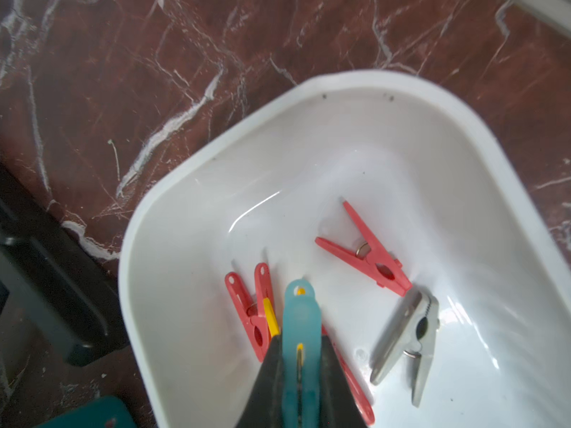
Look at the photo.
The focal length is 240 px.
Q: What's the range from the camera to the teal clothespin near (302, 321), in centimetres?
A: 8 cm, roughly.
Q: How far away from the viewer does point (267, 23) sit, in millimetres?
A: The depth is 165 mm.
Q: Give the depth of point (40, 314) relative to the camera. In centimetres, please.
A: Around 18 cm.
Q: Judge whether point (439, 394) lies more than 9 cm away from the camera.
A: yes
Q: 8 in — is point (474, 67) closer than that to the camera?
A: yes
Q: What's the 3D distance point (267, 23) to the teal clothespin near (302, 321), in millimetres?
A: Close to 178 mm.
